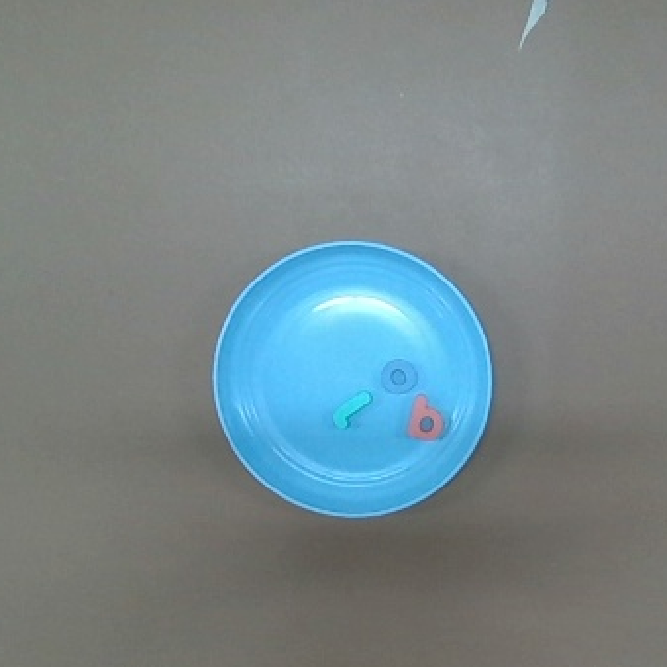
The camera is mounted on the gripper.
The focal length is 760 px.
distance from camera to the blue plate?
approx. 55.4 centimetres
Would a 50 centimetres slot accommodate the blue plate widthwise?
yes
